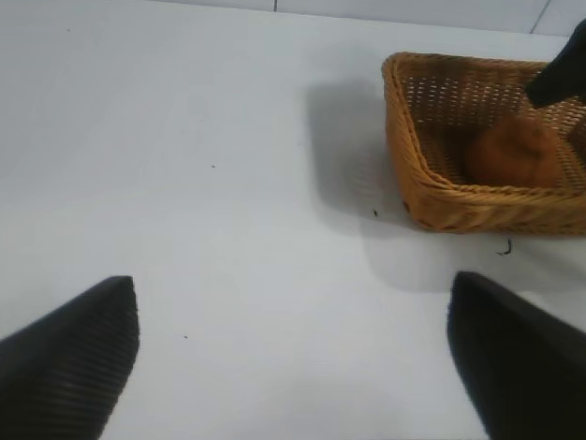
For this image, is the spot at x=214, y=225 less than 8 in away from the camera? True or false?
False.
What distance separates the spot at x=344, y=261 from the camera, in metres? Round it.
I'd say 0.44 m.
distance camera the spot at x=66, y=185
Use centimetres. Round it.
The spot at x=66, y=185 sits about 46 cm away.
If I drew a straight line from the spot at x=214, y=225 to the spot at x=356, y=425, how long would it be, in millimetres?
approx 211 mm
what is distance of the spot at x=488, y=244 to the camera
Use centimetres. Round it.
47 cm from the camera.
